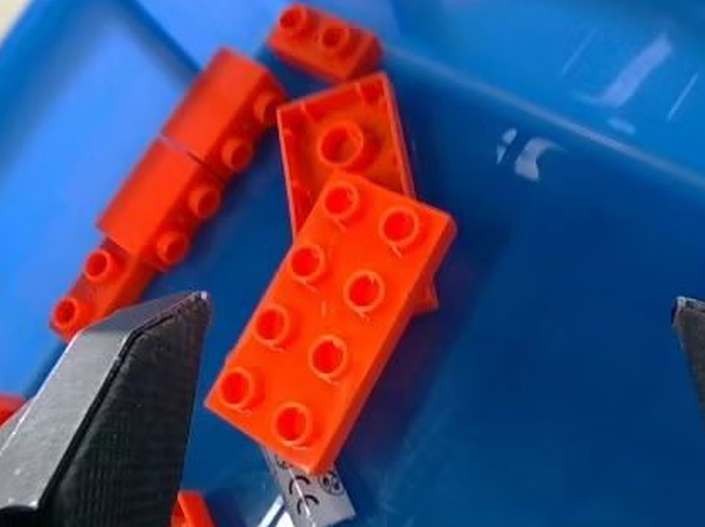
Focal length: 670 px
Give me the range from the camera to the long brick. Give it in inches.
5.6
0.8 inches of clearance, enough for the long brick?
Nope.
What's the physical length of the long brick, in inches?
2.4
